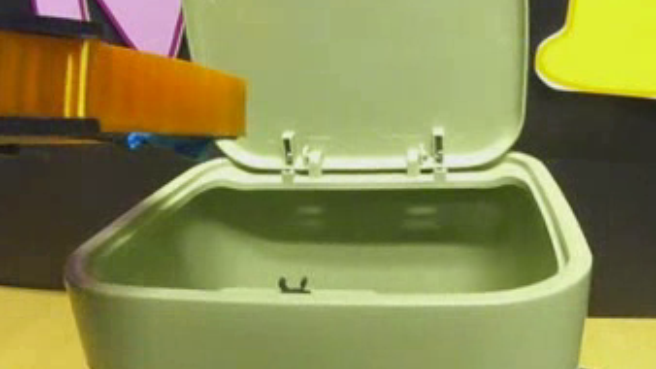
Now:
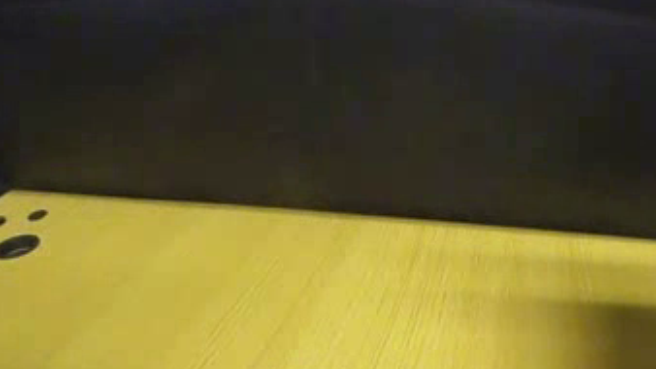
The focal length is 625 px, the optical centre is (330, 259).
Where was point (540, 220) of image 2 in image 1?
hidden
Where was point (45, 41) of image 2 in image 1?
out of view
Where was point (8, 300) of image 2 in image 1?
out of view
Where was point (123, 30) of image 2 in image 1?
out of view
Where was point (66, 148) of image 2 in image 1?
out of view
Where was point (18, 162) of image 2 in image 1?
out of view
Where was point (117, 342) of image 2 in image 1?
out of view
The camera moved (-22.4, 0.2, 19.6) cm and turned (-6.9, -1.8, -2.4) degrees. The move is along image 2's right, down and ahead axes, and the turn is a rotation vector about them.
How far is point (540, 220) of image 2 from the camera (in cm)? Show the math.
Same point in image 1: hidden, so can't triangulate
Estimated depth ≈ 56.6 cm
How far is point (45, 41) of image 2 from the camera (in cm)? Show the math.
Same point in image 1: out of view, so can't triangulate
Estimated depth ≈ 52.0 cm
